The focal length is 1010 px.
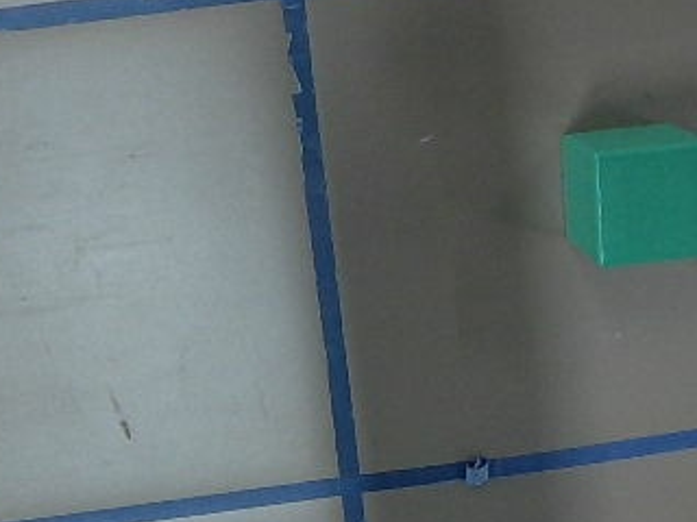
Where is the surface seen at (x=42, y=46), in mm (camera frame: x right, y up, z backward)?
(-130, 91, -424)

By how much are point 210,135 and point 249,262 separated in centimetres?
6.0

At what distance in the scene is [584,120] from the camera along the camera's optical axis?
451 millimetres

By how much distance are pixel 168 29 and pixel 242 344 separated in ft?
0.482

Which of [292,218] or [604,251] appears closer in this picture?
[604,251]

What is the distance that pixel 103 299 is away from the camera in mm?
458

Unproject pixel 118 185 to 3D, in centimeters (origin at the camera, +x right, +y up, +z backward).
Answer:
(-10.2, 3.3, -44.3)

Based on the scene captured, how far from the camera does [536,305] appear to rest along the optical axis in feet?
1.554

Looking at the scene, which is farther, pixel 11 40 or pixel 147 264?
pixel 147 264

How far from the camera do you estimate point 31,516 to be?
0.485m

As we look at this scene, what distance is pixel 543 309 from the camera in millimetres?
475

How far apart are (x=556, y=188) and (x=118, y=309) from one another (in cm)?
20.6

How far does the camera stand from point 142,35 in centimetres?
42.6

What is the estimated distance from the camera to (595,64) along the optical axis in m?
0.444

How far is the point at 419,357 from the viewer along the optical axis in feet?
1.565

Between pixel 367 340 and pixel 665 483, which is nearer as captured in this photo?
pixel 367 340

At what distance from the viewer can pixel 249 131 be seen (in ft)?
1.448

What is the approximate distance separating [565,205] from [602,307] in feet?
0.177

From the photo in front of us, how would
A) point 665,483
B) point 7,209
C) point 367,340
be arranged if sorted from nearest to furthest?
point 7,209 < point 367,340 < point 665,483

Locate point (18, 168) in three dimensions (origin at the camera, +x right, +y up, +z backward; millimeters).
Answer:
(-145, 41, -438)

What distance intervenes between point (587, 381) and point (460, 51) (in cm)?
16.9

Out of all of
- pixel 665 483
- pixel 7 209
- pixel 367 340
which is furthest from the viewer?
pixel 665 483

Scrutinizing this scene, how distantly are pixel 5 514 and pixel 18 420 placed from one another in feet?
0.161
